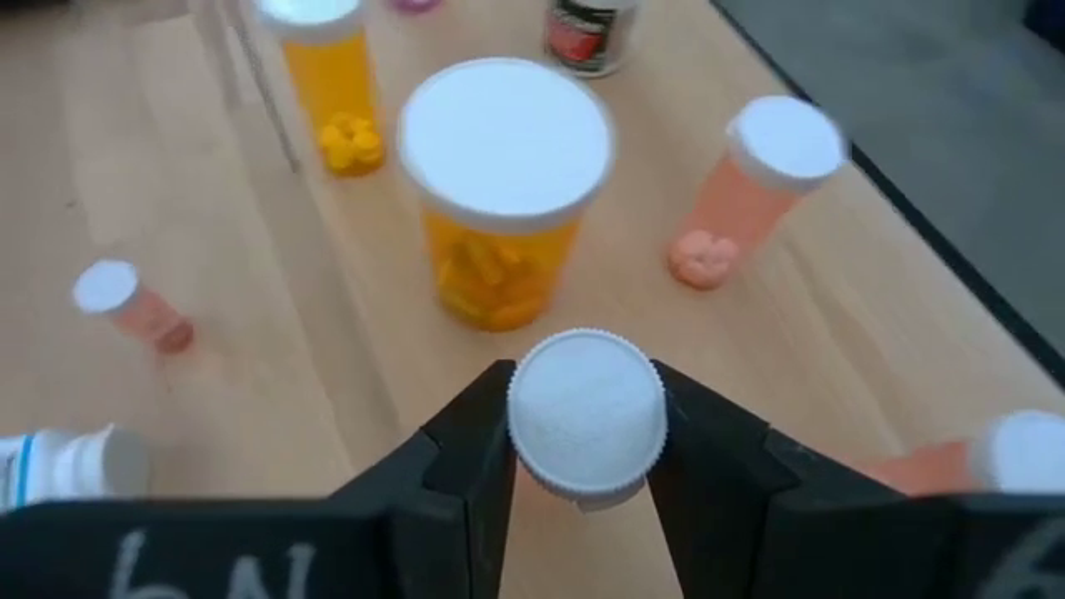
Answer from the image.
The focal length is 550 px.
Input: Is it the white-capped bottle at (583, 415) or the slimmer orange bottle at (328, 84) that's closer to the camera?
Output: white-capped bottle
Input: which is deeper the pink bottle at (756, 187) or the large orange bottle at (503, 193)
Output: pink bottle
Input: To grasp the white-capped bottle at (583, 415), what opening width is needed, in mm? Just the number.
Output: 27
